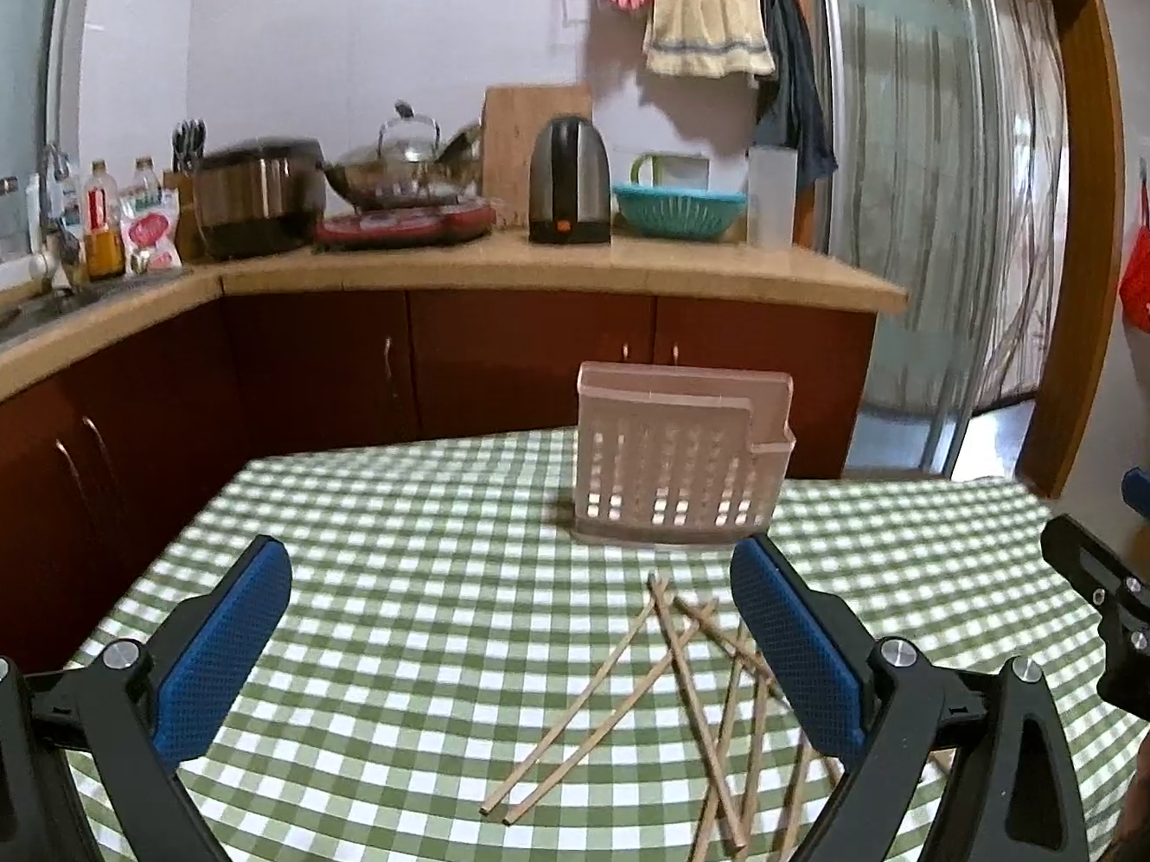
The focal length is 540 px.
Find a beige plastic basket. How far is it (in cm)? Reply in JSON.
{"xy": [683, 456], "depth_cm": 40.7}
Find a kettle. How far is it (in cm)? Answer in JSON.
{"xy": [567, 194], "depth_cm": 83.7}
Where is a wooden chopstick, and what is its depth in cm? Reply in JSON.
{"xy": [514, 776], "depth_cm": 24.5}
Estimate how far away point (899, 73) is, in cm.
112.3
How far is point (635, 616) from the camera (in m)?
0.372
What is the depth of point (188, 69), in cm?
120.1
